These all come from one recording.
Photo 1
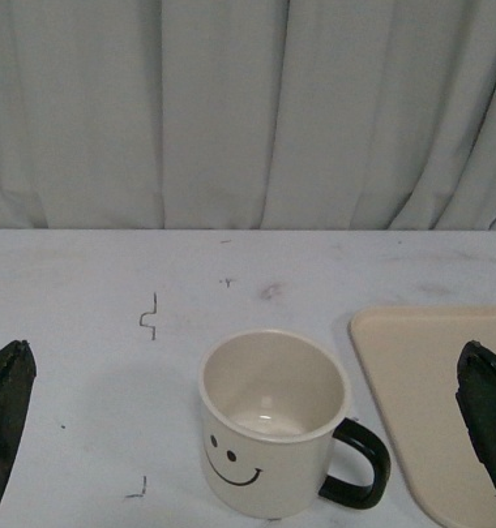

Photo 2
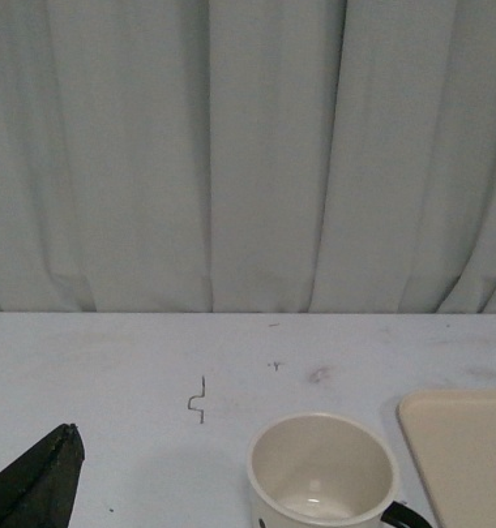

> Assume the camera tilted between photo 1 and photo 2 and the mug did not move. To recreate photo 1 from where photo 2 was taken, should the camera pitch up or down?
down
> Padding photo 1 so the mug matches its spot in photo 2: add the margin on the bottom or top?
top
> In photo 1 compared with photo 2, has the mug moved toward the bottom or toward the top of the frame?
toward the top
